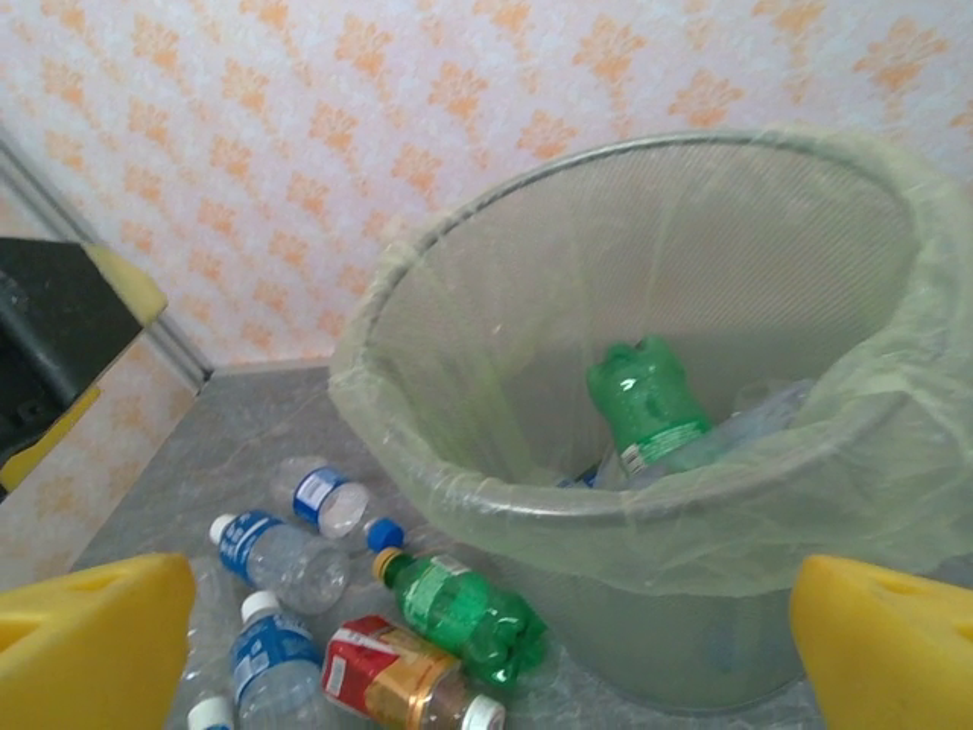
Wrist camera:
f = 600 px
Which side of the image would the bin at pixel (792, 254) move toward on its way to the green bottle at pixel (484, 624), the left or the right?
left
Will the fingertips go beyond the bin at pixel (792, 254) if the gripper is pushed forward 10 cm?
no
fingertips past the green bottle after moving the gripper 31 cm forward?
yes
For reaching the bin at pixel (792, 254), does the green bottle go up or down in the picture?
up
